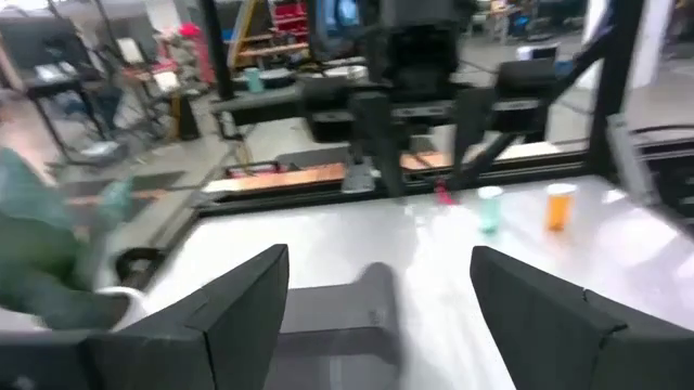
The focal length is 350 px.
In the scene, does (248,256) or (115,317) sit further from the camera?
(248,256)

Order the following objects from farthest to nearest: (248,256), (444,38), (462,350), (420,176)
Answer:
(420,176) > (248,256) > (462,350) > (444,38)

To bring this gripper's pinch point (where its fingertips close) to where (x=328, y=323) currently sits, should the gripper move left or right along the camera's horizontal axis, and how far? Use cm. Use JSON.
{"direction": "left", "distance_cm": 3.3}

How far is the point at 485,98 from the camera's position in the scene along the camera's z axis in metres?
0.246

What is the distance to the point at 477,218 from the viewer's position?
1.752ft

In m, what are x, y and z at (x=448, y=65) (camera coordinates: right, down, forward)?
(0.070, -0.095, 0.250)

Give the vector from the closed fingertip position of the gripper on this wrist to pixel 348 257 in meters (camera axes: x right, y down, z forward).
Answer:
(-0.012, 0.064, 0.387)

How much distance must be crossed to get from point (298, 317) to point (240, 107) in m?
0.666

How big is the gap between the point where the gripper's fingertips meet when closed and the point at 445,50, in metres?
0.186

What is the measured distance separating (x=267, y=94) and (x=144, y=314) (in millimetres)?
679

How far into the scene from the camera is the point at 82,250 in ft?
0.974

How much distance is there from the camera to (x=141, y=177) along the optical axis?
330.6 cm

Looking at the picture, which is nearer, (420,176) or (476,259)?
(476,259)

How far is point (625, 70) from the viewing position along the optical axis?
0.518m

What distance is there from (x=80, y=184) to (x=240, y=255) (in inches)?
144.25

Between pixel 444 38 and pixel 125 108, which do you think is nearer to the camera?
pixel 444 38

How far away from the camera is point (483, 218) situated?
1.660 ft

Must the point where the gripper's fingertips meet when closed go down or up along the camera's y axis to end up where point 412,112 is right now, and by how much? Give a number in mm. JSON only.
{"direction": "up", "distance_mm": 85}

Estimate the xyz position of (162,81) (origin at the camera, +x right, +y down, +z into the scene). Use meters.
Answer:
(-2.065, -1.280, 3.828)

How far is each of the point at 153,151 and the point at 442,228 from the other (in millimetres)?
4194

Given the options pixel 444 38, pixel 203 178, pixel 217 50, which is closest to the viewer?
pixel 444 38

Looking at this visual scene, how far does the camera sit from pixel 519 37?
426.4cm

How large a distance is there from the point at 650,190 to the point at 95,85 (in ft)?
14.329

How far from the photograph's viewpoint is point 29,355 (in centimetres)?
3.5

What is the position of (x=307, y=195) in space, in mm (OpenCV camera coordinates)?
(-81, -5, 673)

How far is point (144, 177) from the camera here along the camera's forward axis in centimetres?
329.8

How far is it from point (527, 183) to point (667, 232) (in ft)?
0.658
